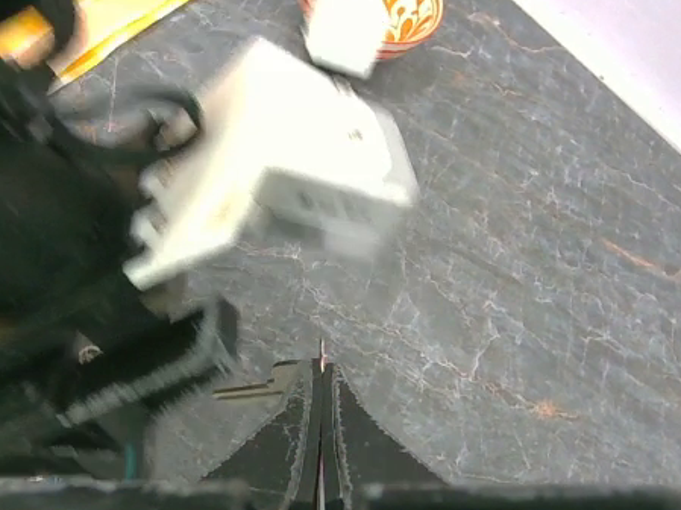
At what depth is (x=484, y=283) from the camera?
0.438 m

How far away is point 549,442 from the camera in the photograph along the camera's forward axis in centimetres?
40.2

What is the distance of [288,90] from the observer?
0.475 ft

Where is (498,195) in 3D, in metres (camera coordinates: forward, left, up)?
(0.478, -0.126, 0.047)

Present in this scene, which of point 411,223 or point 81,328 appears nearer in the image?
point 81,328

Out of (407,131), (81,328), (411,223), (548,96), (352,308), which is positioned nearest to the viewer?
(81,328)

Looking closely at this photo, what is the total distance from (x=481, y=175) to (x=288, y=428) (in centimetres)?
41.1

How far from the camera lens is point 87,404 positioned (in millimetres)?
156

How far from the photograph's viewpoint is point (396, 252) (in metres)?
0.421

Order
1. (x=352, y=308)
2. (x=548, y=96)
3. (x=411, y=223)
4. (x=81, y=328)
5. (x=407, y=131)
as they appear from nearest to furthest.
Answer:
1. (x=81, y=328)
2. (x=352, y=308)
3. (x=411, y=223)
4. (x=407, y=131)
5. (x=548, y=96)

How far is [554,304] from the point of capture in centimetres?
45.4

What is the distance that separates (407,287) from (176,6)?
10.29 inches

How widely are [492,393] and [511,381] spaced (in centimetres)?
2.0

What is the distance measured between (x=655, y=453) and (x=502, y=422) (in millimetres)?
134

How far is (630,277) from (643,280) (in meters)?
0.015

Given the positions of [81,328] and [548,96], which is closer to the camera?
[81,328]

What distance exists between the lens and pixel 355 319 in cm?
38.8

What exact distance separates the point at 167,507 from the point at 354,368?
347 mm

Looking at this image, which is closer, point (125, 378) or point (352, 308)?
point (125, 378)

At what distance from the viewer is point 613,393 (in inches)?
17.31

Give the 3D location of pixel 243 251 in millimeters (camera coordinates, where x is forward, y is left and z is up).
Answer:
(380, 62, 2)

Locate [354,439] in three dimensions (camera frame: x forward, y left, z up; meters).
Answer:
(0.093, -0.002, -0.029)

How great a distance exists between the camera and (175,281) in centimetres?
15.3
